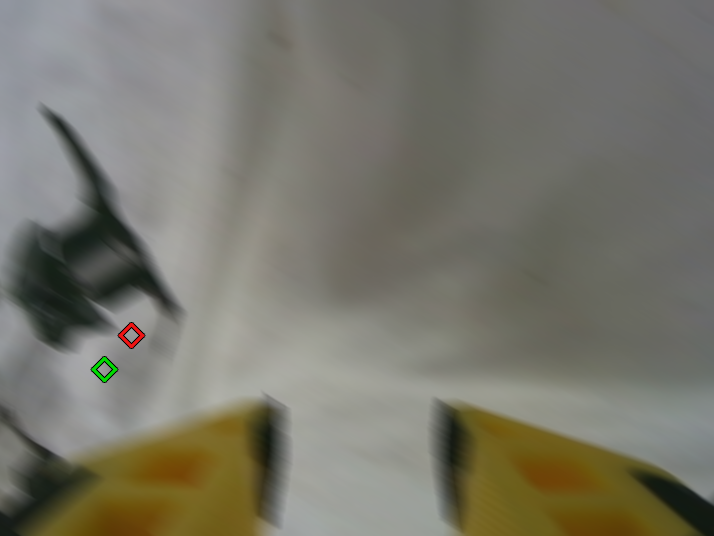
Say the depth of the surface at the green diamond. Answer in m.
0.205 m from the camera.
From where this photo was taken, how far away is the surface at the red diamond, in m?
Approximately 0.187 m.
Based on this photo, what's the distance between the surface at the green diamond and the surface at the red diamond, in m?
Looks like 0.034 m.
